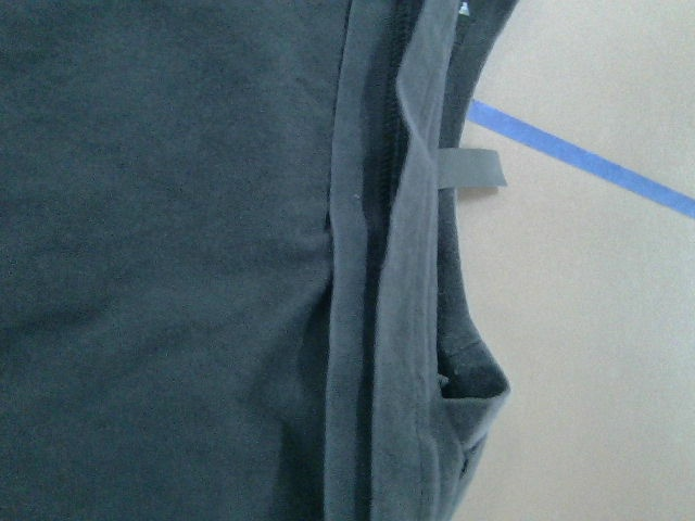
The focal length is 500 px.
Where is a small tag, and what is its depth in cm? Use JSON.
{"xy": [472, 169], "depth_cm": 20.4}
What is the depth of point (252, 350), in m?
0.162
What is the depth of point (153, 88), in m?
0.160
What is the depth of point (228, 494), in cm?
15.6
